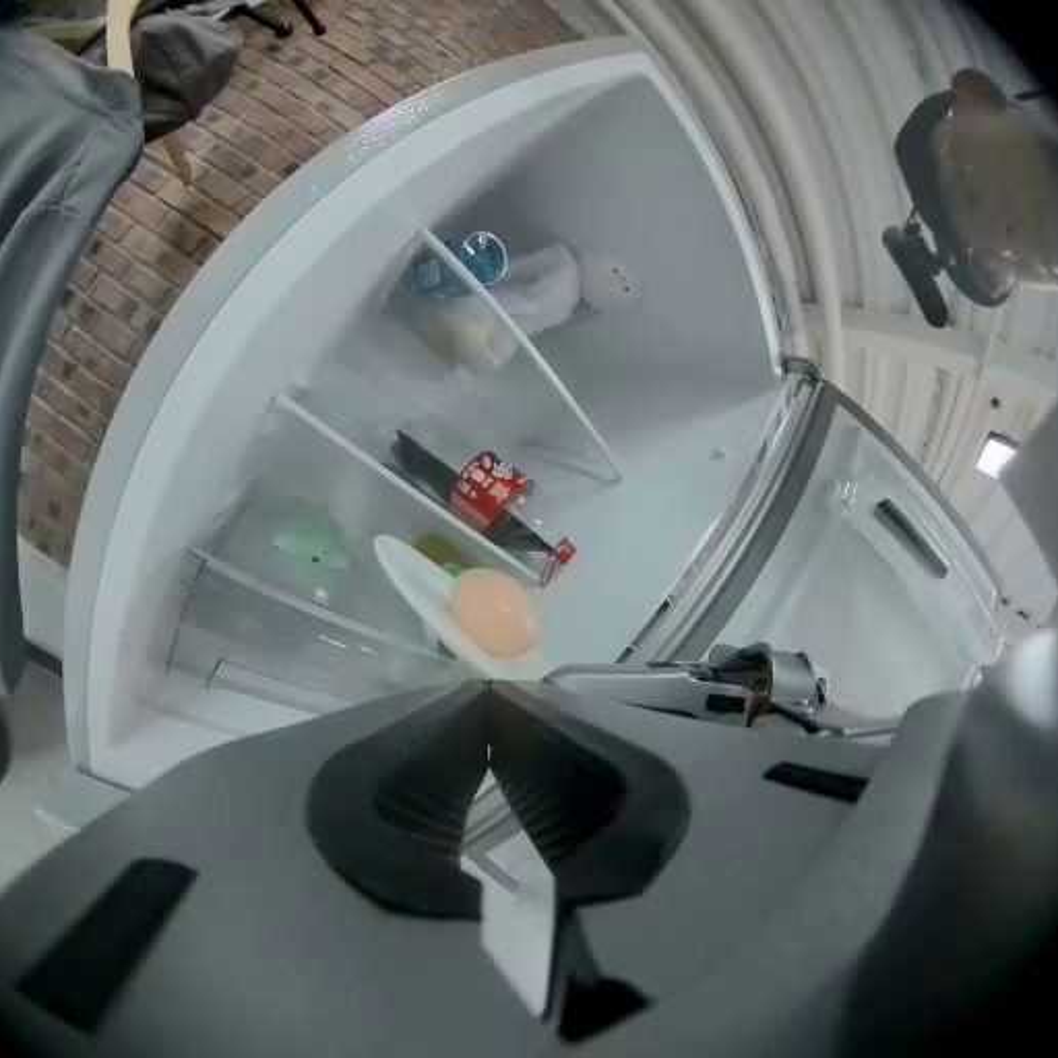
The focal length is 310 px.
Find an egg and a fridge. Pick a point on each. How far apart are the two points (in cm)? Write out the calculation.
Egg: at (490, 608), depth ≈ 16.1 cm
Fridge: at (726, 496), depth ≈ 33.2 cm
Difference across the image ≈ 30.4 cm
Depth difference = 33.2 - 16.1 = 17.1 cm
Distance = √(difference across the image² + depth difference²) = √(30.4² + 17.1²) = 34.9 cm
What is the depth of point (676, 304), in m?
0.332
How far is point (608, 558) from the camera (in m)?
0.407
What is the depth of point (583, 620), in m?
0.389
